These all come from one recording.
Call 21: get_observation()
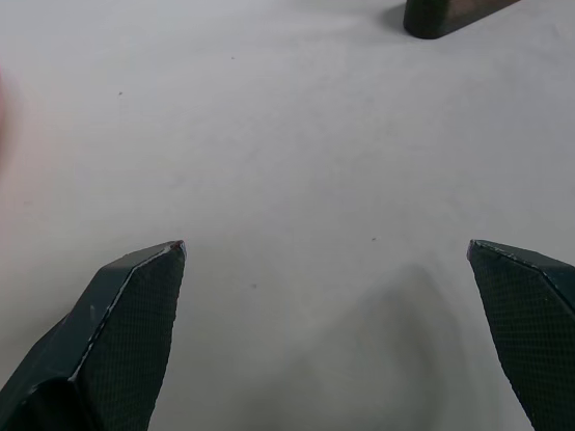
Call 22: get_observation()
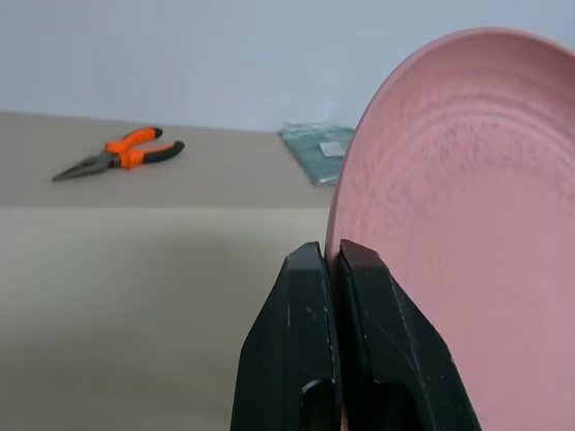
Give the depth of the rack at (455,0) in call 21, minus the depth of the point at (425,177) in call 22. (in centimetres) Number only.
3.4

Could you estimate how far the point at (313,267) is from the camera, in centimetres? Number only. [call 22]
8.0

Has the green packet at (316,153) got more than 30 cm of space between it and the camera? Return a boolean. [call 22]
True

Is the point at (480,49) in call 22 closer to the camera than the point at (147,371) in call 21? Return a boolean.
False

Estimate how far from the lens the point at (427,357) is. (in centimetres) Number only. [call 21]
10.0

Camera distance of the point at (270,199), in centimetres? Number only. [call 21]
13.4

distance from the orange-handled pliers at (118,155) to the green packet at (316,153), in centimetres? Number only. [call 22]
26.7

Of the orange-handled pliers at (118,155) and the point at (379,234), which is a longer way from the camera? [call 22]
orange-handled pliers at (118,155)

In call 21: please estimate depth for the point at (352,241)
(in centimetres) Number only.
12.3

